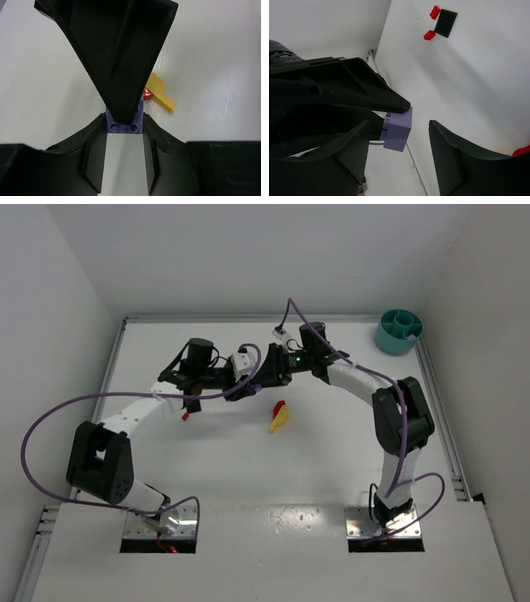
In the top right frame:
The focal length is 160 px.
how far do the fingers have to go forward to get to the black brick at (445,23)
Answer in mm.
253 millimetres
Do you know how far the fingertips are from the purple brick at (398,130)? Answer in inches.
0.5 inches
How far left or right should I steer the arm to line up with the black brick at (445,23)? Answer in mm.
95 millimetres right
